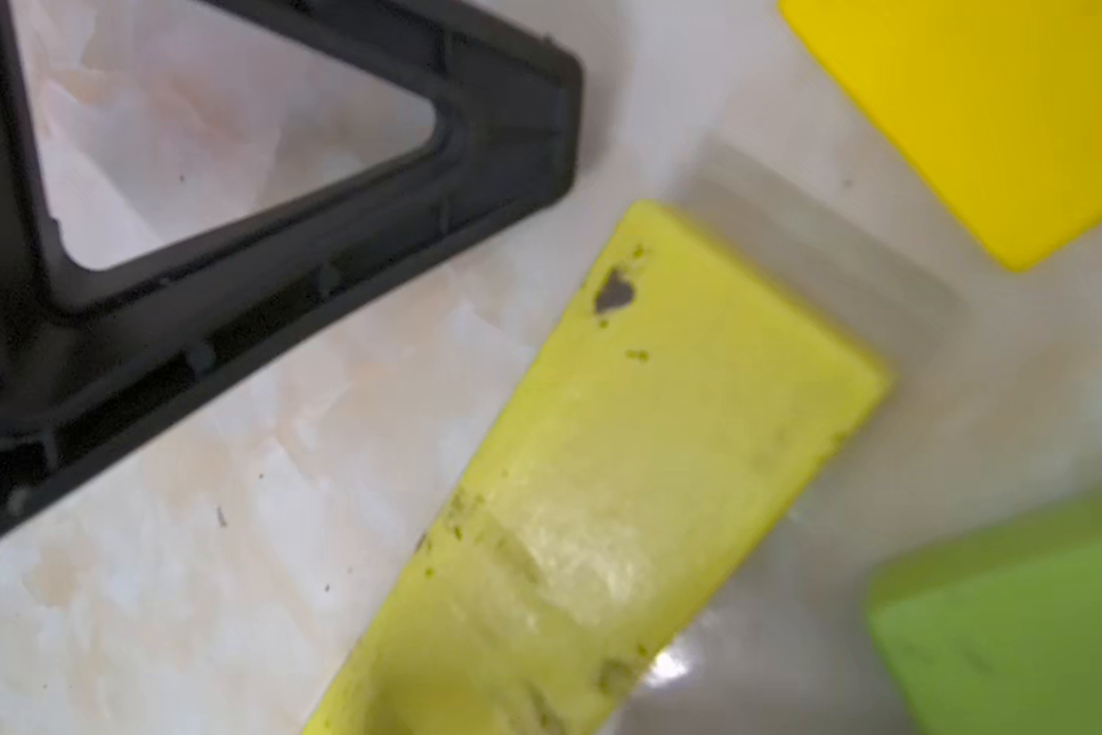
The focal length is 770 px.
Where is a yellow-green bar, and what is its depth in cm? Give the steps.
Pixel: (620, 530)
Opposite edges: (458, 484), (659, 656)
Apparent size = sqrt((659 - 458)^2 + (656 - 484)^2) = 265 px
Physical size ≈ 2.7 cm
Depth = focal length * physical size / apparent size = 770 * 2.7 / 265 = 7.8 cm
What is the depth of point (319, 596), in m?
0.125
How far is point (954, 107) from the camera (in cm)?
6.1
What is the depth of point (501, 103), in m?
0.082
